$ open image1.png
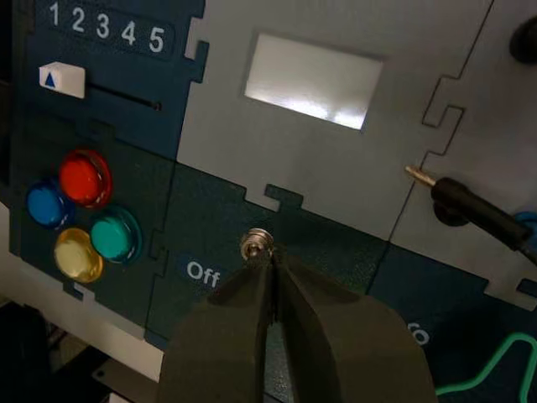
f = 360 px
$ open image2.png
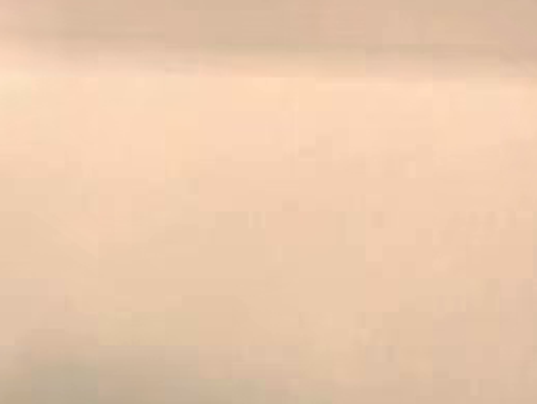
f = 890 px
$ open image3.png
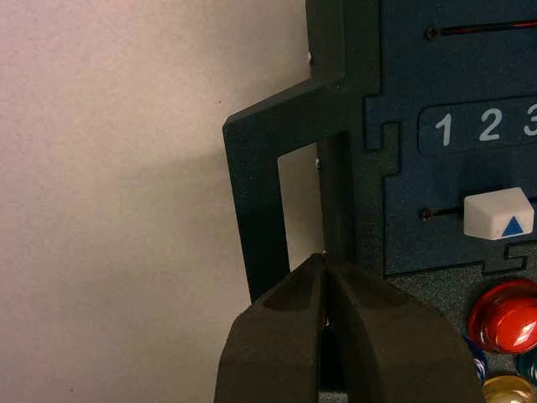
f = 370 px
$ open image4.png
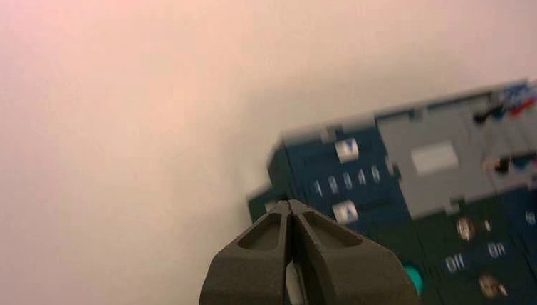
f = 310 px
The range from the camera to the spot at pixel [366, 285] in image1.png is 15.1 cm.
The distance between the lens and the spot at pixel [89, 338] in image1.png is 34.8 cm.
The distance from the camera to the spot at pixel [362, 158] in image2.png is 60.2 cm.
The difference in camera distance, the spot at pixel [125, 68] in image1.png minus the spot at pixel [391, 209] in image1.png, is 2.2 cm.
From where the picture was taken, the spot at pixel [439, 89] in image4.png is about 42.7 cm away.
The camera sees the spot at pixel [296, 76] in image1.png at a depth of 14.0 cm.
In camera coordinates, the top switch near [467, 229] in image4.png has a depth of 29.5 cm.
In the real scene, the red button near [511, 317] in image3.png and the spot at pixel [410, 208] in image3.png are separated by 5.9 cm, point to point.
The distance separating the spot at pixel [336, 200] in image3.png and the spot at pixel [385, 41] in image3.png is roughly 5.8 cm.
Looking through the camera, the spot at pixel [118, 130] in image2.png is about 68.7 cm away.
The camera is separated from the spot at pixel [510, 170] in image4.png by 31.9 cm.
